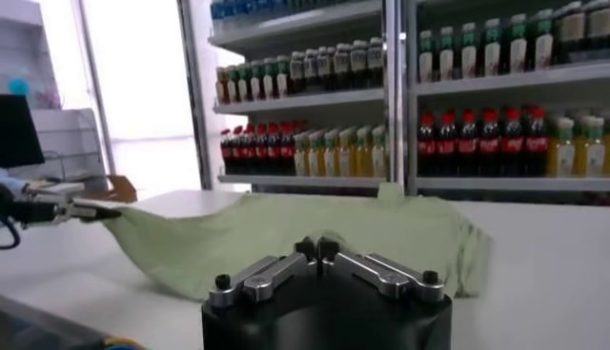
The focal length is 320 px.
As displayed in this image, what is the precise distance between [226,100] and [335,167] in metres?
0.672

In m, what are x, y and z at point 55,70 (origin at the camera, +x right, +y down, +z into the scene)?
(-2.458, -1.048, 3.047)

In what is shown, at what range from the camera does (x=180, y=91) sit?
251.2 cm

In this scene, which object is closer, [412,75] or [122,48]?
[412,75]

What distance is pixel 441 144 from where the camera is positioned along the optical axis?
118.5cm

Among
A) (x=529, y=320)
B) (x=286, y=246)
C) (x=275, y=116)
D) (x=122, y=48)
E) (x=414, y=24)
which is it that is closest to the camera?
(x=529, y=320)

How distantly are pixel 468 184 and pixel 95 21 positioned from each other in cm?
322.7

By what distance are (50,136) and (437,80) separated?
3.294 m

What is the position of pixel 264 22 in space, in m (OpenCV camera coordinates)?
(-0.201, -0.712, 1.434)

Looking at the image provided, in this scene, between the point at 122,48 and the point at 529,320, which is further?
the point at 122,48

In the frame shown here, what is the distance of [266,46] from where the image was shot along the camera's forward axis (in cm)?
170.7

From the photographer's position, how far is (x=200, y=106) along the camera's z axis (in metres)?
2.434

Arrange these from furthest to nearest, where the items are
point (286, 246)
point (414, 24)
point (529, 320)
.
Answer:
1. point (414, 24)
2. point (286, 246)
3. point (529, 320)

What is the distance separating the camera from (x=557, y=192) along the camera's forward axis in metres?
1.215

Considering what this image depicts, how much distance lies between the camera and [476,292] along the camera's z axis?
0.385 metres

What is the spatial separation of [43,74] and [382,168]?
3386 mm

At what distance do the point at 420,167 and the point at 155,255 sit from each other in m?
1.014

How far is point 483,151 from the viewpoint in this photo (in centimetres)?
113.0

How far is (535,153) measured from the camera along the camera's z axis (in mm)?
1068

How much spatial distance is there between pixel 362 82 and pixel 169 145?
6.495ft

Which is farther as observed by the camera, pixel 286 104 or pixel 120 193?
pixel 120 193

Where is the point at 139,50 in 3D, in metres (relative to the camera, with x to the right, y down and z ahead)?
(-1.401, -1.060, 2.601)

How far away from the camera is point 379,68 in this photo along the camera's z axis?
4.107 ft
